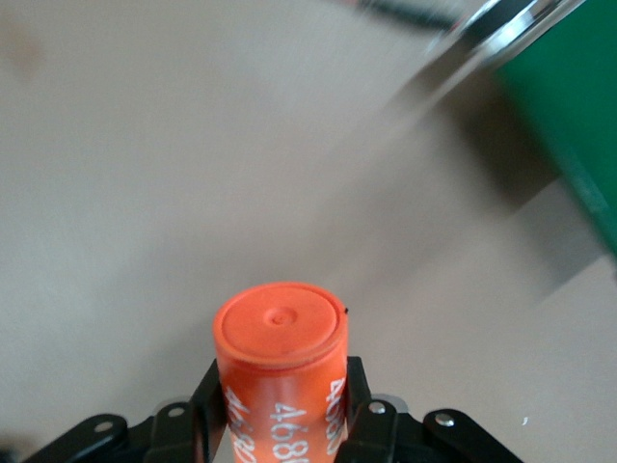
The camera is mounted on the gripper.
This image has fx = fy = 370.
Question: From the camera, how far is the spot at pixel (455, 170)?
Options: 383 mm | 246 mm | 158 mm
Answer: 246 mm

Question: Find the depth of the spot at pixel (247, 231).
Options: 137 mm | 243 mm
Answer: 243 mm

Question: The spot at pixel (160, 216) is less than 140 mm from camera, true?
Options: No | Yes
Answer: No

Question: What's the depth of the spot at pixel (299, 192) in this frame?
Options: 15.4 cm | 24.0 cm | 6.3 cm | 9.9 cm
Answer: 24.0 cm

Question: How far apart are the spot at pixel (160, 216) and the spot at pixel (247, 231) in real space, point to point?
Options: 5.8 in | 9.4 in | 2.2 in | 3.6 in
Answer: 2.2 in

